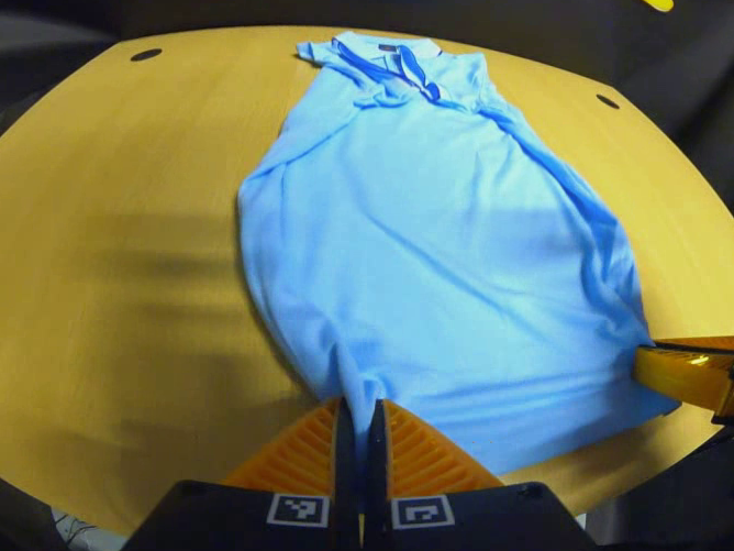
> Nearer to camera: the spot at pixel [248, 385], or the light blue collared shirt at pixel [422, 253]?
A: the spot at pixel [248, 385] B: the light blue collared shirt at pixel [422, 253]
A
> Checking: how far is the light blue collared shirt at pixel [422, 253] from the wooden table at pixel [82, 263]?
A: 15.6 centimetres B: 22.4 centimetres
B
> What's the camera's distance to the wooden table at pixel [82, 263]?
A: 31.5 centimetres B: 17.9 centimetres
B
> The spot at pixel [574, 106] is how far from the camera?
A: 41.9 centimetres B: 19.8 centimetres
A
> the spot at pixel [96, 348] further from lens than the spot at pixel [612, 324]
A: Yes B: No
B
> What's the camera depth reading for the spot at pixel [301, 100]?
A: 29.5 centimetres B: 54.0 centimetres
A
